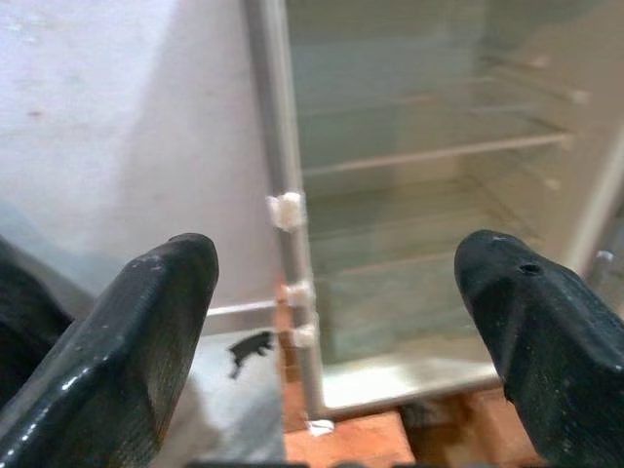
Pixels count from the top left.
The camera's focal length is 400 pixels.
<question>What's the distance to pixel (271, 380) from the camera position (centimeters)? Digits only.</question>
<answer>100.9</answer>
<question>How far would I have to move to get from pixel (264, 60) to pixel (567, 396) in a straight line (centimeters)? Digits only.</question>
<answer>27.6</answer>
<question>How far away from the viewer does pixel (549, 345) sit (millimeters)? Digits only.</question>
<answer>67</answer>
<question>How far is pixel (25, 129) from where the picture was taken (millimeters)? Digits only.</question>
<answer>725</answer>
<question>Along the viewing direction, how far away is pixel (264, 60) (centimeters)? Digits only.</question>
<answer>28.3</answer>
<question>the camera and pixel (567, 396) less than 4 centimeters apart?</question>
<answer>no</answer>
